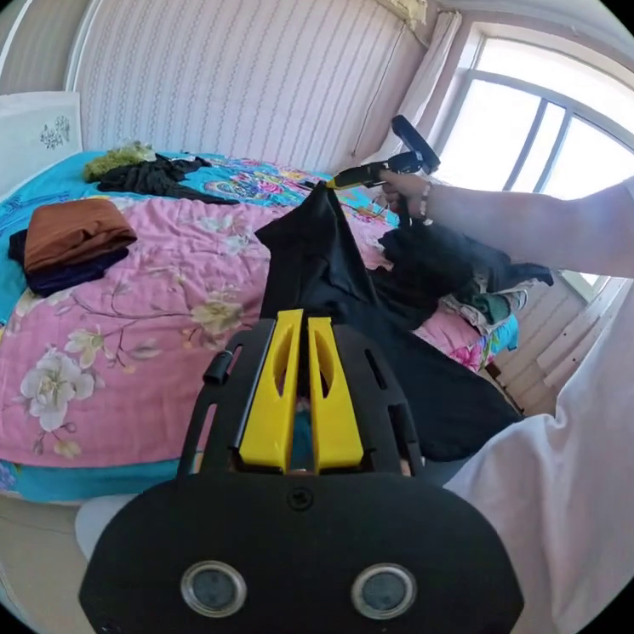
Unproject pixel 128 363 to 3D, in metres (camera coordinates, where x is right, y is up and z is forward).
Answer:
(-0.310, -0.079, 0.317)

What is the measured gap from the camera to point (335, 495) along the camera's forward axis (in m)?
0.048

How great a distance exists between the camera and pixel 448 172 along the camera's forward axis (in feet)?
6.674

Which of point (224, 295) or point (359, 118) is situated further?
point (359, 118)

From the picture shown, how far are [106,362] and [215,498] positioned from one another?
0.407 metres

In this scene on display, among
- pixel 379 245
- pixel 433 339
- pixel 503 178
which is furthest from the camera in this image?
pixel 503 178

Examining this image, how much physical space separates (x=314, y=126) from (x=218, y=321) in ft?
7.733

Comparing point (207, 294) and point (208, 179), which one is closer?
point (207, 294)

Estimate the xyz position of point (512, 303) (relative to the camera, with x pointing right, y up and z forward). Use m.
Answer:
(0.810, 0.051, 0.801)

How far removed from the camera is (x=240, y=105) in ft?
4.899

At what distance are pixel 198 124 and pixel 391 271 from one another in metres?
2.005

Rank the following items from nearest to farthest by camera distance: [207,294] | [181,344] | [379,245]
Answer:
[181,344] → [207,294] → [379,245]

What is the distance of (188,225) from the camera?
68.0 cm

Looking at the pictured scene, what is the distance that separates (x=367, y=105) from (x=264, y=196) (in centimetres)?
188.5

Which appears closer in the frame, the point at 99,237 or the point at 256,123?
the point at 99,237

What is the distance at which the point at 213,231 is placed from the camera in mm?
705

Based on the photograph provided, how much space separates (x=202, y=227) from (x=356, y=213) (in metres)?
1.078

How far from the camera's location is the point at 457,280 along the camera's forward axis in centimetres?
83.3

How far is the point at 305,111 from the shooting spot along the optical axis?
5.745 ft

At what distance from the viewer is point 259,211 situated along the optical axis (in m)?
0.941

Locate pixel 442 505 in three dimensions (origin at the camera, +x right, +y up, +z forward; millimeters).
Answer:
(31, -47, 44)

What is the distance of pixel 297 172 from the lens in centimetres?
189.5

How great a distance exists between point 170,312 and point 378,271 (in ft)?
2.288
